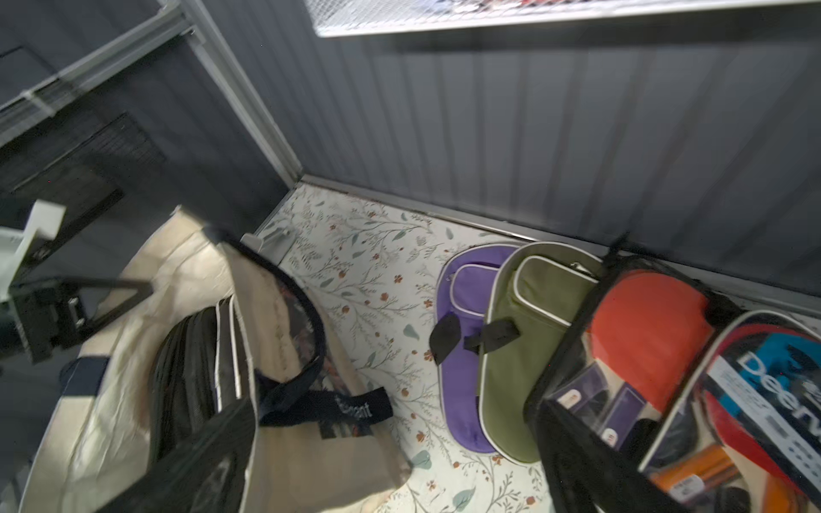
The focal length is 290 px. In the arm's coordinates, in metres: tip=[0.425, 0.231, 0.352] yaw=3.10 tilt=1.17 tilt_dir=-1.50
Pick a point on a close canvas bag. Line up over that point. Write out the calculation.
Close canvas bag: at (92, 455)
Spot straight below the gripper: (471, 484)
Error right in the picture ≈ -0.366 m
Error up in the picture ≈ 0.016 m
Picture right, in the arm's axes = (cos(yaw), sin(yaw)) = (cos(3.10), sin(3.10)) = (-0.999, 0.042)
Picture up, in the arm's axes = (-sin(yaw), cos(yaw)) = (-0.042, -0.999)
Move = error right × picture right + error up × picture up = -0.366 × (-0.999, 0.042) + 0.016 × (-0.042, -0.999) = (0.365, -0.031) m
Goal = tip + move = (0.425, 0.231) + (0.365, -0.031) = (0.790, 0.200) m
Distance to move = √(0.365² + (-0.031)²) = 0.366 m
Lined up before the move (within 0.02 m)? 0.366 ≥ 0.02, so no
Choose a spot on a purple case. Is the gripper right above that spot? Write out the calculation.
Purple case: at (468, 273)
Spot straight below the gripper: (471, 484)
Error right in the picture ≈ 0.037 m
Error up in the picture ≈ 0.257 m
Picture right, in the arm's axes = (cos(yaw), sin(yaw)) = (cos(3.10), sin(3.10)) = (-0.999, 0.042)
Picture up, in the arm's axes = (-sin(yaw), cos(yaw)) = (-0.042, -0.999)
Move = error right × picture right + error up × picture up = 0.037 × (-0.999, 0.042) + 0.257 × (-0.042, -0.999) = (-0.048, -0.255) m
Goal = tip + move = (0.425, 0.231) + (-0.048, -0.255) = (0.377, -0.024) m
Distance to move = √((-0.048)² + (-0.255)²) = 0.259 m
Lined up (within 0.02 m)? 0.259 ≥ 0.02, so no
